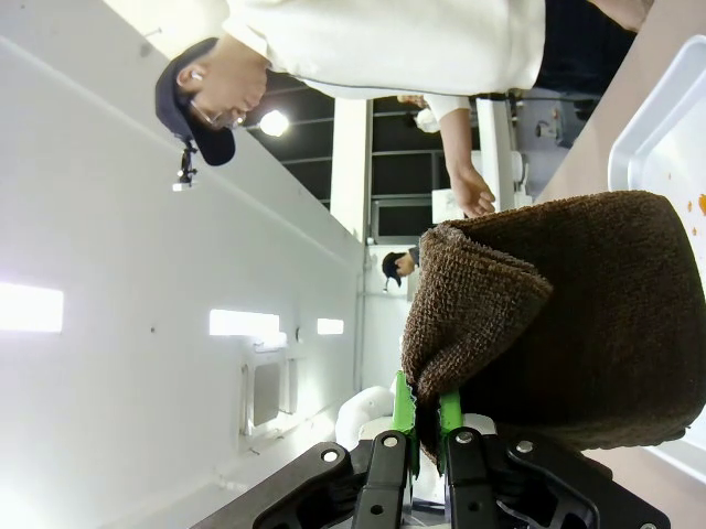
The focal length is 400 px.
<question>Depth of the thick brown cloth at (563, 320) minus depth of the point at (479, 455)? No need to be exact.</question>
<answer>4cm.</answer>
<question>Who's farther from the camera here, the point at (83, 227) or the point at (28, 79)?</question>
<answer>The point at (83, 227).</answer>
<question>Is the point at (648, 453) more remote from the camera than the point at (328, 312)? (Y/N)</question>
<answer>N.</answer>
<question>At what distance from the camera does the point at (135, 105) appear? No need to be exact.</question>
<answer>182cm.</answer>
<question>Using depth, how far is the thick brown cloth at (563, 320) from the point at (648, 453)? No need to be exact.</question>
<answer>38cm.</answer>
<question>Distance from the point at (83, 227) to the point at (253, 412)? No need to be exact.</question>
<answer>204cm.</answer>
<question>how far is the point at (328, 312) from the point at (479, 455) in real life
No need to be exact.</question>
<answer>483cm.</answer>
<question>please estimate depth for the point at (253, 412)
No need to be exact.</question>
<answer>305cm.</answer>
